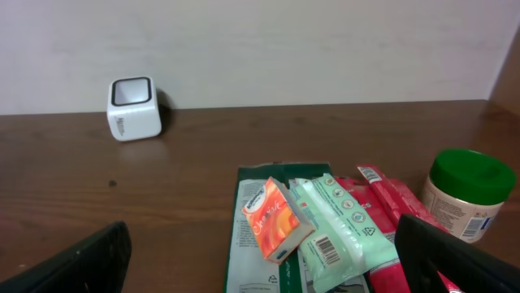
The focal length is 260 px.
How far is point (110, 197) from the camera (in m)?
0.36
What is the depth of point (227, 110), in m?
0.60
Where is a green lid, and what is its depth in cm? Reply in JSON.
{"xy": [469, 194], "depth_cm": 24.8}
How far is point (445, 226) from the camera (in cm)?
27.2
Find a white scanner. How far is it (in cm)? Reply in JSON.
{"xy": [132, 109], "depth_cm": 46.5}
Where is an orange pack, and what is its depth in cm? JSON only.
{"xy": [275, 219], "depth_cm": 25.4}
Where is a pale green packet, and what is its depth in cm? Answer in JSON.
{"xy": [341, 232], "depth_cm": 25.1}
